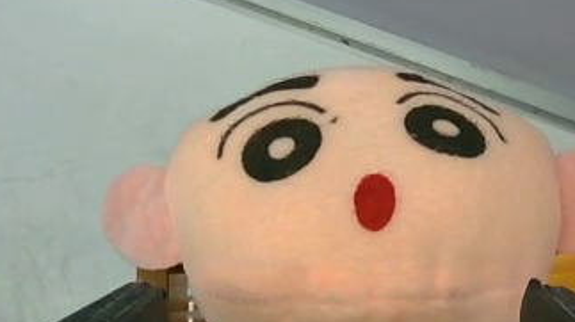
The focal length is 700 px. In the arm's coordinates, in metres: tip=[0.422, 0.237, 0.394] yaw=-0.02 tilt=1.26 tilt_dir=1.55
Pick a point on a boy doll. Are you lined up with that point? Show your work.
Boy doll: pixel (376, 223)
Going straight down, the gripper lands at: (331, 306)
Gap right in the picture ≈ 0.010 m
Gap up in the picture ≈ 0.019 m
Picture right, in the arm's axes = (cos(yaw), sin(yaw)) = (cos(-0.02), sin(-0.02)) = (1.000, -0.020)
Picture up, in the arm's axes = (-sin(yaw), cos(yaw)) = (0.020, 1.000)
Move = gap right · picture right + gap up · picture up = 0.010 · (1.000, -0.020) + 0.019 · (0.020, 1.000) = (0.010, 0.019) m
Target = tip + move = (0.422, 0.237) + (0.010, 0.019) = (0.432, 0.256) m
Length of the move = √(0.010² + 0.019²) = 0.021 m
Lined up (within 0.02 m)? 0.021 ≥ 0.02, so no
